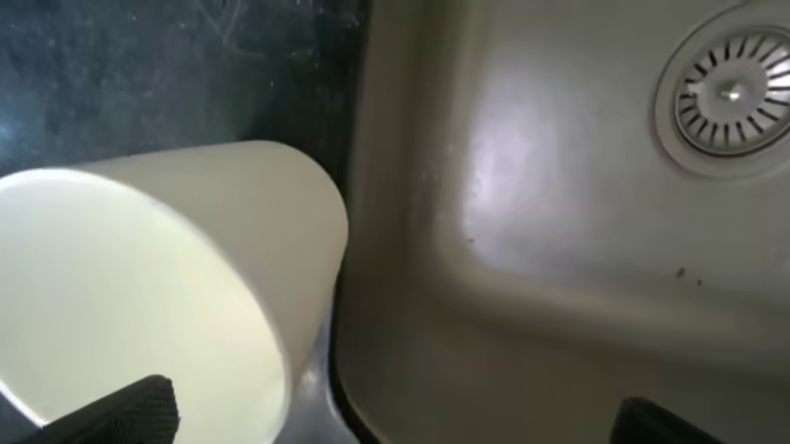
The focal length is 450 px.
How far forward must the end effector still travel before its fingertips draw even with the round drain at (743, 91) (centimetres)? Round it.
Around 25 centimetres to go.
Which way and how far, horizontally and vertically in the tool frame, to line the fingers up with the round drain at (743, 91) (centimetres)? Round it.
The gripper should go 23 centimetres right and 3 centimetres up.
